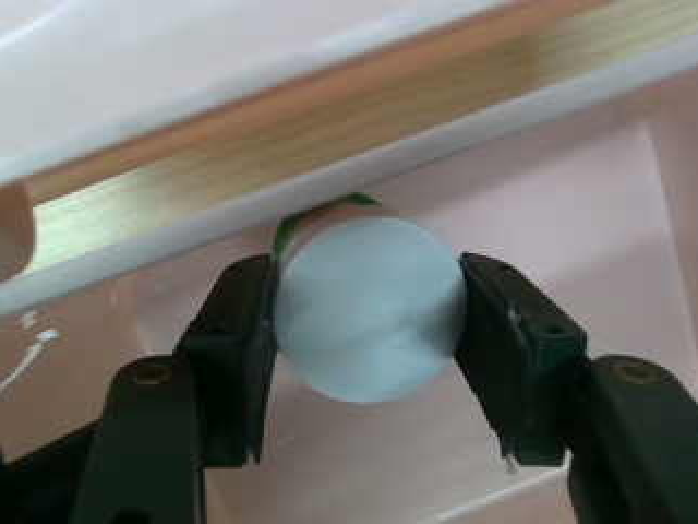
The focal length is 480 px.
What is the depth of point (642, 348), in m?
0.19
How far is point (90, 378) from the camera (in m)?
0.17
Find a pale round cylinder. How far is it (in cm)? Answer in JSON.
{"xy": [367, 328], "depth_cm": 9.3}
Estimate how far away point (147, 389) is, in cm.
6.6
